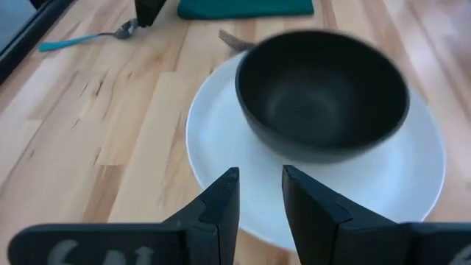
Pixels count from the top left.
Q: If a tool must reach the fork @ (241, 45) from the side not facing the spoon @ (126, 29), is that left or right, from the camera's view?
A: Right.
Q: Is the x-value of the fork @ (241, 45) larger than that of the spoon @ (126, 29) in the image?
A: Yes.
